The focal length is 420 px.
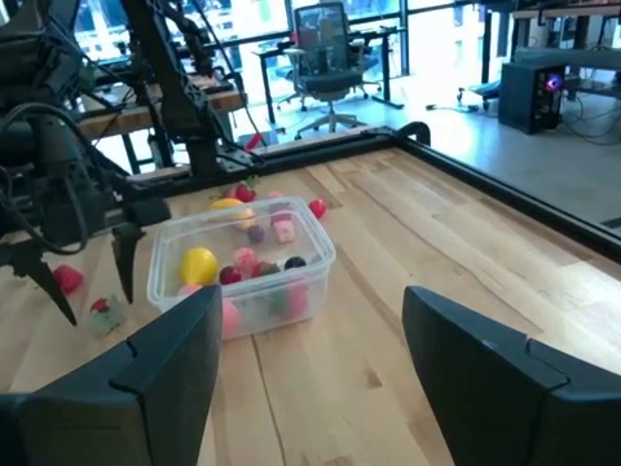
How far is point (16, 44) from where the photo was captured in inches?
14.01

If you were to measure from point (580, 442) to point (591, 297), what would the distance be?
392 millimetres

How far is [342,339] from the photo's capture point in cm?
36.9

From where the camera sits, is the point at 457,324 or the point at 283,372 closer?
the point at 457,324

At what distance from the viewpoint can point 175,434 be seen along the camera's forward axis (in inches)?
2.68

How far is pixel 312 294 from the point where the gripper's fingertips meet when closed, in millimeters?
270

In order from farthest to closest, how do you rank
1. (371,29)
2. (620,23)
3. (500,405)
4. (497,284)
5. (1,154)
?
(371,29) > (620,23) > (497,284) > (1,154) > (500,405)

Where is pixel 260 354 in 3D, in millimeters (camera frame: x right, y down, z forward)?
(-44, 105, 362)

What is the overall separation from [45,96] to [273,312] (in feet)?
0.943

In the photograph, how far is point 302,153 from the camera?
2.680ft

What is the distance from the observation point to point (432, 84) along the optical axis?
4.091 m

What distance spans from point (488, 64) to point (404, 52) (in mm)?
746

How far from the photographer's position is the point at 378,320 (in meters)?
0.387

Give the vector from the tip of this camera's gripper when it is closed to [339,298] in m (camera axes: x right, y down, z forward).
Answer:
(0.025, 0.047, 0.314)

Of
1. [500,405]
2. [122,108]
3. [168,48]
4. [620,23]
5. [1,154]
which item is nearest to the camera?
[500,405]

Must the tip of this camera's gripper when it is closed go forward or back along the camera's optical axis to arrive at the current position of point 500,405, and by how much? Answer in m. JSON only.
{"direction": "back", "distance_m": 0.038}

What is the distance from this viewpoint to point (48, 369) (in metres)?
0.371

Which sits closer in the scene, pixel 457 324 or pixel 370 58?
pixel 457 324

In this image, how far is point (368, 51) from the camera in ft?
11.776

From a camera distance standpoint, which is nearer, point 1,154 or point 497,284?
point 1,154

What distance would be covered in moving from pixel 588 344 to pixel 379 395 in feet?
0.552

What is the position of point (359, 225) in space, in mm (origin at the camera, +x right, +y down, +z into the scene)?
(63, -9, 560)

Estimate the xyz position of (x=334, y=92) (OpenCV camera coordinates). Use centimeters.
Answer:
(18.6, -111.8, 337.0)

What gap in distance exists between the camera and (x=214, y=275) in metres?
0.449

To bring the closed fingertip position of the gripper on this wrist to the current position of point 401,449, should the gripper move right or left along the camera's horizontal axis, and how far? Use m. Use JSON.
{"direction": "right", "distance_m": 0.055}

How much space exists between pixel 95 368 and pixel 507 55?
438.5 centimetres

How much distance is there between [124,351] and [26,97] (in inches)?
15.40
